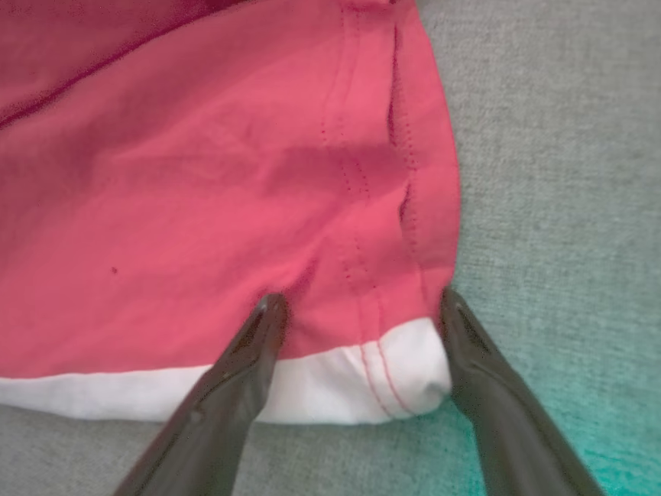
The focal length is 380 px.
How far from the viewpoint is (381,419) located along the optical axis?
86 millimetres

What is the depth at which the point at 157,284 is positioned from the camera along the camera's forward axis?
118mm

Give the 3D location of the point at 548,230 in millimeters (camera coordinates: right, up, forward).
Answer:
(55, 5, 92)

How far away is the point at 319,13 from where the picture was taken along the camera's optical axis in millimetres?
131

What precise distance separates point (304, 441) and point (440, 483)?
34 millimetres

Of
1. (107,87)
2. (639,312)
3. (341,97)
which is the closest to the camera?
(639,312)

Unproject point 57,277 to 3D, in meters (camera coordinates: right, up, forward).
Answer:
(-0.094, -0.010, 0.134)

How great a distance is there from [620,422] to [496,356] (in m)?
0.03

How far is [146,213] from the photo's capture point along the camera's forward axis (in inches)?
5.21

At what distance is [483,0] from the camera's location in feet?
0.42

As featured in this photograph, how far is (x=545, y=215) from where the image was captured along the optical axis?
9.4 centimetres

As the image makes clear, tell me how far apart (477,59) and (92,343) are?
14.9cm

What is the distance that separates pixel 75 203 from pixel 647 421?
0.599ft

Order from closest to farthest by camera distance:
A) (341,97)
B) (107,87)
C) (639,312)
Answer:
(639,312), (341,97), (107,87)

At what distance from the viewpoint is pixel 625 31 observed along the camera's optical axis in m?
0.11

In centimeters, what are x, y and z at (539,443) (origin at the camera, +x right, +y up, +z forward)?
(3.5, -3.3, 5.8)

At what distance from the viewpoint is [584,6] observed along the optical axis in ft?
0.38

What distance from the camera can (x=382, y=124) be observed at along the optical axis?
0.334 feet

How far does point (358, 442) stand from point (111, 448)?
7.7 centimetres

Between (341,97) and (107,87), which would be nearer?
(341,97)

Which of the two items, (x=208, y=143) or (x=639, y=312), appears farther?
(x=208, y=143)

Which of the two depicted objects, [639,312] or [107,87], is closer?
[639,312]

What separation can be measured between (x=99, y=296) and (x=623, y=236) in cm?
15.1
